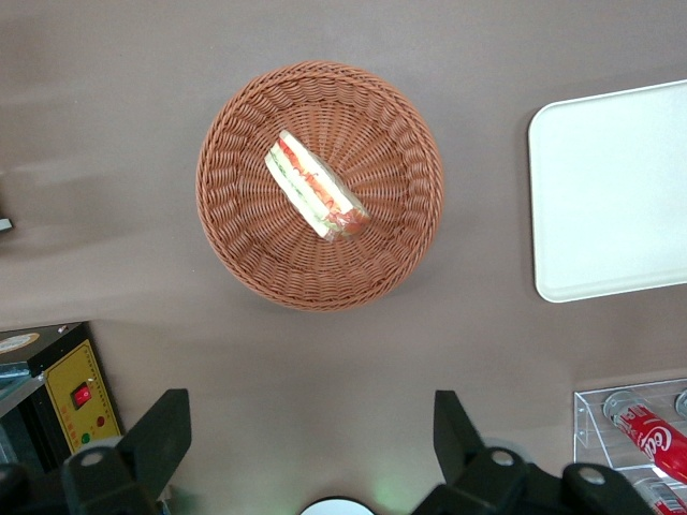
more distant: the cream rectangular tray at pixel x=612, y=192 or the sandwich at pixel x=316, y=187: The cream rectangular tray
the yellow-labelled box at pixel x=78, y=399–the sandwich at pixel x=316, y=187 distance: 442mm
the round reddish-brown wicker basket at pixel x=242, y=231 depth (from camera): 544mm
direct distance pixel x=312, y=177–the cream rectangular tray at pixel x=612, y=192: 395mm
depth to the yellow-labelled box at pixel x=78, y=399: 563mm
